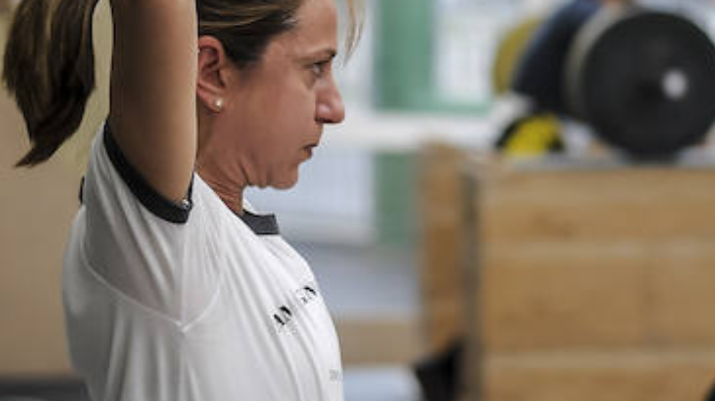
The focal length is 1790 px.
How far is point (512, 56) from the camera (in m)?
6.926
